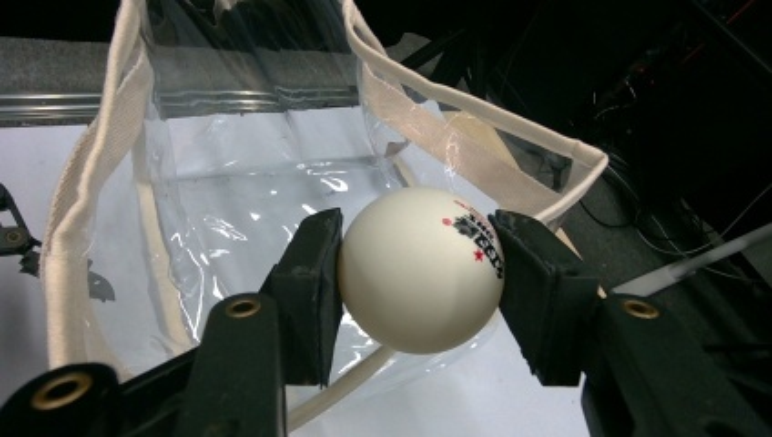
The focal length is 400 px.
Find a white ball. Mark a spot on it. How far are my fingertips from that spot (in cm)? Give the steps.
Where the fingertips would meet: pixel (416, 241), depth ≈ 11.2 cm
White ball: pixel (419, 270), depth ≈ 8.0 cm
Ahead = object depth - fingertip depth = 8.0 - 11.2 = -3.2 cm
Right of the fingertips ≈ -0.2 cm
Down from the fingertips ≈ 0.4 cm
Distance = √(ahead² + right² + down²) = √((-3.2)² + (-0.2)² + 0.4²) = 3.2 cm
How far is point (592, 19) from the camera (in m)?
1.21
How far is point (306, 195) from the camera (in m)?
0.37
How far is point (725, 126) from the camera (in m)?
1.24
